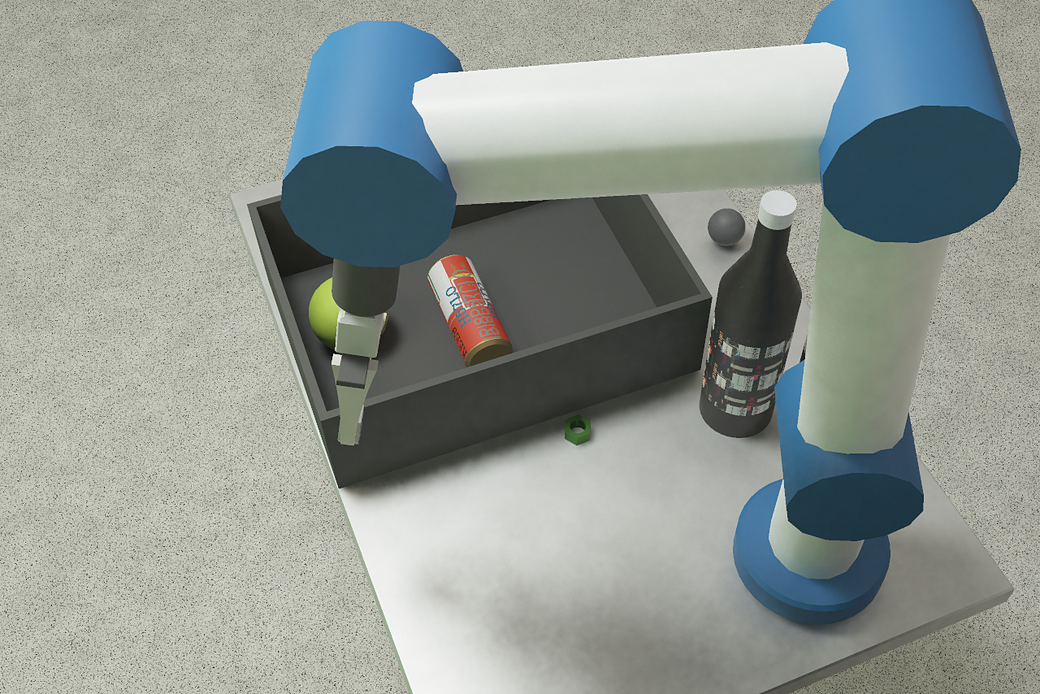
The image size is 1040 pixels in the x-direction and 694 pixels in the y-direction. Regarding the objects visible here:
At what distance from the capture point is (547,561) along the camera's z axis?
1.15 m

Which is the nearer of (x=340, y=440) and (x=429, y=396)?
(x=340, y=440)

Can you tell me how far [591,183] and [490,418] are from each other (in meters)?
0.52

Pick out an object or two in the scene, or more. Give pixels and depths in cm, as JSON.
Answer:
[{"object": "ball", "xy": [726, 227], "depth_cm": 136.6}, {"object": "nut", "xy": [577, 423], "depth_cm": 124.3}]

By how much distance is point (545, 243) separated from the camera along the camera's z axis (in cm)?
140.2

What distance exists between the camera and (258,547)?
1.92 m

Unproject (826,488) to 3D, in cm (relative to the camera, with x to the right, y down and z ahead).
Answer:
(23.9, 11.1, 94.4)

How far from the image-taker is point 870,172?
0.68 m

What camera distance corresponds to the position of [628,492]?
1.20 m

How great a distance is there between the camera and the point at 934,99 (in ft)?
2.10

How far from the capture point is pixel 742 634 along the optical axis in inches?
43.52

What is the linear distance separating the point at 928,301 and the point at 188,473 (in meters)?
1.47

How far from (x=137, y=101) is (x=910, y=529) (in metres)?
1.97

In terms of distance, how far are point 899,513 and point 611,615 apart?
29.0 cm

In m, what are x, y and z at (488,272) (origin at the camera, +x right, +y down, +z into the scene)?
(-0.036, -0.085, 1.377)

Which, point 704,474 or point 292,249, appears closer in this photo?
point 704,474

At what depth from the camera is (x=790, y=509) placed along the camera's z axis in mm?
971

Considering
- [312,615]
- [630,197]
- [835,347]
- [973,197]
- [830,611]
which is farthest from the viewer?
[312,615]
